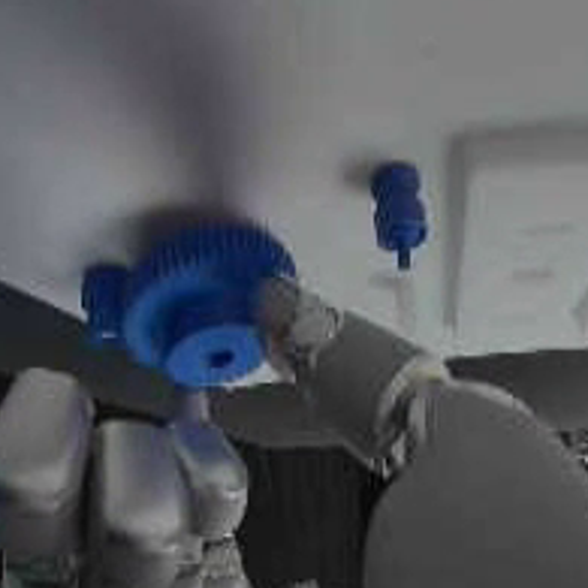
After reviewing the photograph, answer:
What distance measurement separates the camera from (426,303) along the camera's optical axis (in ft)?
0.596

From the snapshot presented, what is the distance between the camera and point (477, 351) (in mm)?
234

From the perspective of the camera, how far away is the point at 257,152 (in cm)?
10.5

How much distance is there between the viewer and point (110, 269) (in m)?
0.142

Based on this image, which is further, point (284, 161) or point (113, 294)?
point (113, 294)

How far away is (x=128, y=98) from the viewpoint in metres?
0.086

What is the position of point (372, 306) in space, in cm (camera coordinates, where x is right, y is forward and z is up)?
(3.6, 18.6, -0.4)

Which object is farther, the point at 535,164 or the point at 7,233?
the point at 7,233

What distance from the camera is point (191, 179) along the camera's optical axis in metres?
0.112

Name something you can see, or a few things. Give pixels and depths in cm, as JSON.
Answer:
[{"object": "gear", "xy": [209, 297], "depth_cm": 12.9}]

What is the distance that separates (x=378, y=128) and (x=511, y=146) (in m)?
0.033

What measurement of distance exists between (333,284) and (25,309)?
143 millimetres

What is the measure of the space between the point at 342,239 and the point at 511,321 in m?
0.095

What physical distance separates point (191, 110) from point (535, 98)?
7.7 centimetres

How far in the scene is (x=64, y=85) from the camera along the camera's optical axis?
0.259 feet

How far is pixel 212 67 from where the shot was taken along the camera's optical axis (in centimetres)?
8.3

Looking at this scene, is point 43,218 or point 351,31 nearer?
point 351,31

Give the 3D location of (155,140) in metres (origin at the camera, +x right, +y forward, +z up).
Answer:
(-0.033, 0.098, 0.032)
